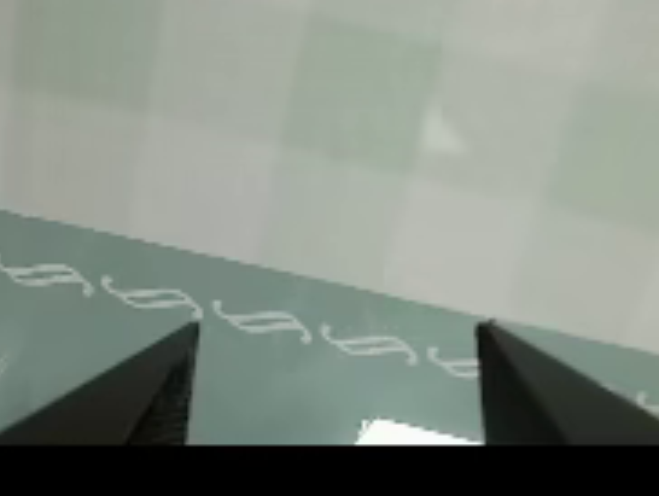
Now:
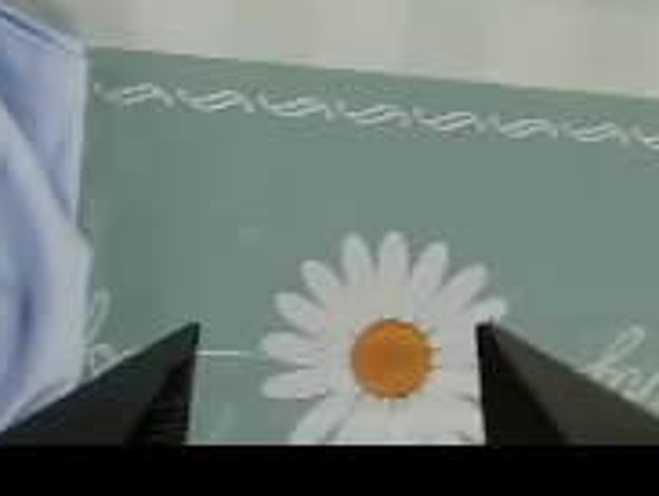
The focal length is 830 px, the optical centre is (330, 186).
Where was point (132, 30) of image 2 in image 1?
[370, 268]
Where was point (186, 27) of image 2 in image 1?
[443, 273]
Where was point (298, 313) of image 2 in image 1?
out of view
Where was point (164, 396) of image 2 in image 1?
on the gripper
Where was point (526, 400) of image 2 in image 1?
on the gripper
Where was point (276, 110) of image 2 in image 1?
hidden
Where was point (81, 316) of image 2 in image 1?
out of view
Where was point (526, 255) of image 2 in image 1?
out of view
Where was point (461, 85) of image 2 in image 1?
out of view
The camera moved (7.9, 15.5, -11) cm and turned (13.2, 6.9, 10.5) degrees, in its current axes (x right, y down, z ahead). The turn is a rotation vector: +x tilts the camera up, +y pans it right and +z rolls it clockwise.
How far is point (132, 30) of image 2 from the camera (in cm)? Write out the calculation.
Same point in image 1: (370, 268)
Lens distortion: small
Corrected for the turn = (370, 268) rotated by (-13.2, -6.9, -10.5) degrees = (303, 468)
Shift in y = 468 − 30 = 438 px
Pixels from centre = 468 − 186 = 282 px
Depth = (focal length × move down − pixels from centre × move ahead) ÷ shift = (830 × 15.5 − 282 × (-11)) ÷ 438 = (12865 − (-3102)) ÷ 438 = 15967 ÷ 438 = 36.5 cm
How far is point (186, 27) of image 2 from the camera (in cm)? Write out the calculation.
Same point in image 1: (443, 273)
Lens distortion: small
Corrected for the turn = (443, 273) rotated by (-13.2, -6.9, -10.5) degrees = (378, 458)
Shift in y = 458 − 27 = 431 px
Pixels from centre = 458 − 186 = 272 px
Depth = (focal length × move down − pixels from centre × move ahead) ÷ shift = (830 × 15.5 − 272 × (-11)) ÷ 431 = (12865 − (-2992)) ÷ 431 = 15857 ÷ 431 = 36.8 cm
